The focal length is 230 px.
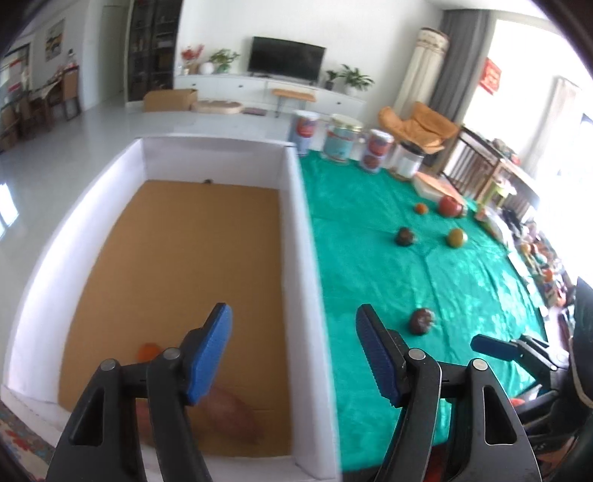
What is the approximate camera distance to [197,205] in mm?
378

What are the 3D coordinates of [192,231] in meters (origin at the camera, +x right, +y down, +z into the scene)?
(-0.160, -0.016, 0.337)

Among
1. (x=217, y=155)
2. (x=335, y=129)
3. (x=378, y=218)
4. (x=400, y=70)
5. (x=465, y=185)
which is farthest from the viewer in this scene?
(x=400, y=70)

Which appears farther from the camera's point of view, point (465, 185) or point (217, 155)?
point (465, 185)

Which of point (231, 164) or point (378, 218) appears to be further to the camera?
point (378, 218)

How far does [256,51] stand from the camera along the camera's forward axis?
2.048 metres

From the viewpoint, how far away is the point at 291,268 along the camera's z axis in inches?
10.36

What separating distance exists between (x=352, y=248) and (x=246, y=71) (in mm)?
2876

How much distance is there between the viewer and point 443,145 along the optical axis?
6.982ft

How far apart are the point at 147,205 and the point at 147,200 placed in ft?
0.055

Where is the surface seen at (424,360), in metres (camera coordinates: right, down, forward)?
(0.048, 0.045, 0.070)

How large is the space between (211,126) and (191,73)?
1.121 meters

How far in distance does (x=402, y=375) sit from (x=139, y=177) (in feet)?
1.598

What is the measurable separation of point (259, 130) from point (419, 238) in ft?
6.565

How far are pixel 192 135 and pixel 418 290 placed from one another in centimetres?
48.6

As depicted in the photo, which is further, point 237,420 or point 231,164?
point 231,164

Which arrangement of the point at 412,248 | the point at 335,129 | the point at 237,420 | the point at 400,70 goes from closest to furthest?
the point at 237,420, the point at 412,248, the point at 335,129, the point at 400,70

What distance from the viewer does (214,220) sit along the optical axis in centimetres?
36.2

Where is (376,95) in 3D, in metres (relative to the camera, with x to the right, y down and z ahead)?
(1.023, -1.861, 2.436)

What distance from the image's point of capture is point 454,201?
0.542m

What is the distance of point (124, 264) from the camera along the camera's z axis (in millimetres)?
266

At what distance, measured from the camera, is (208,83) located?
7.177ft

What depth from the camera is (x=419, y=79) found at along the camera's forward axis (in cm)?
198.3
